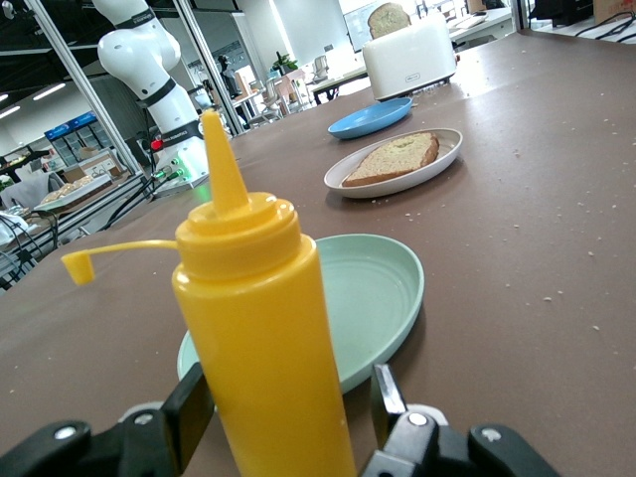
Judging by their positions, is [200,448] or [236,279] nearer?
[236,279]

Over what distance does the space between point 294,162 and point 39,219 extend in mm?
1342

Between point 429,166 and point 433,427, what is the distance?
1.258 ft

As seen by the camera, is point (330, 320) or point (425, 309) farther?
point (330, 320)

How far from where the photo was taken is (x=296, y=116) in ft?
5.023

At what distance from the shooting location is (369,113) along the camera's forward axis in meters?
0.932

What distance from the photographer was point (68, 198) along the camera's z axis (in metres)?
1.734

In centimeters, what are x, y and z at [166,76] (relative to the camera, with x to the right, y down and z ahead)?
(-39.2, -41.8, 97.2)

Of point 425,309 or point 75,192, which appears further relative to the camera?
point 75,192

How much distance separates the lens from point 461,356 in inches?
9.11

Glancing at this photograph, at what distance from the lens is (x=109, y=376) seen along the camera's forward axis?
1.173ft

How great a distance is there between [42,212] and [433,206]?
6.169ft

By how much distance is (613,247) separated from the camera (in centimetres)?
26.3

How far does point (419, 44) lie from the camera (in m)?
0.980

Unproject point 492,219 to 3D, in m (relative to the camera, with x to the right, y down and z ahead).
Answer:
(0.158, -0.019, 0.353)

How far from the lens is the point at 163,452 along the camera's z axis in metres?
0.093

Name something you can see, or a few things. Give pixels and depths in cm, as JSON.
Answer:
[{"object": "upright yellow squeeze bottle", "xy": [264, 338], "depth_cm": 10.7}]

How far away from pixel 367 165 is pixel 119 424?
489 mm
